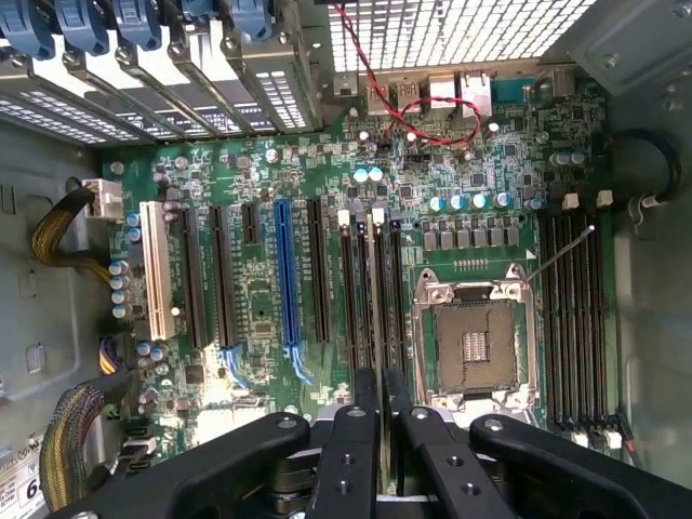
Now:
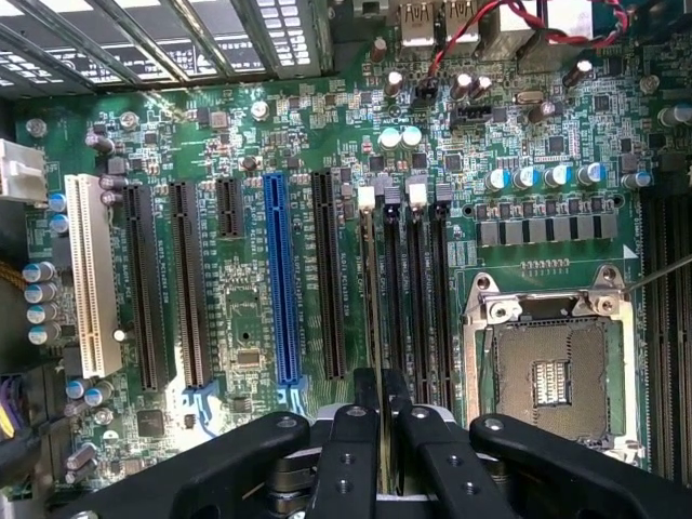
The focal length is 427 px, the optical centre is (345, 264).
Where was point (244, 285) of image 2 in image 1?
[260, 277]
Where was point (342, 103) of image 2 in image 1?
[328, 150]
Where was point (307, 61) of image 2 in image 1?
[302, 122]
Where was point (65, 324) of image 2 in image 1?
[135, 305]
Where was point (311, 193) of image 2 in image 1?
[307, 213]
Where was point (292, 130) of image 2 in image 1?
[294, 169]
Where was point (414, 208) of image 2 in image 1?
[377, 224]
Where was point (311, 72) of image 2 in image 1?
[307, 129]
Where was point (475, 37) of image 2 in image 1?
[417, 108]
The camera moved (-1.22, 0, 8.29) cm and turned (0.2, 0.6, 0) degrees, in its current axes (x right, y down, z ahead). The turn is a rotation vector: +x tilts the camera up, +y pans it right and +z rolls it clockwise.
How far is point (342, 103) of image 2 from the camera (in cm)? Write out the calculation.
Match in image 1: (328, 150)
Lens distortion: small
Without the rotation = (328, 150) rotated by (-0.2, -0.6, 0) degrees = (324, 152)
Disparity in y = 152 - 103 = 49 px
Pixels from centre = 152 - 264 = -112 px
Depth = (focal length * move down - pixels from centre * move ahead) / disparity = (427 * 0 - (-112) * 8.29) / 49 = (0 - (-928.48)) / 49 = 928.48 / 49 = 18.9 cm
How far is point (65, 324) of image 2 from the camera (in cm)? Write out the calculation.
Match in image 1: (135, 305)
Lens distortion: small
Without the rotation = (135, 305) rotated by (-0.2, -0.6, 0) degrees = (129, 307)
Disparity in x = 129 - 65 = 64 px
Pixels from centre = 129 - 345 = -216 px
Depth = (focal length * move right - pixels from centre * move ahead) / disparity = (427 * (-1.22) - (-216) * 8.29) / 64 = (-520.94 - (-1790.64)) / 64 = 1269.7 / 64 = 19.8 cm
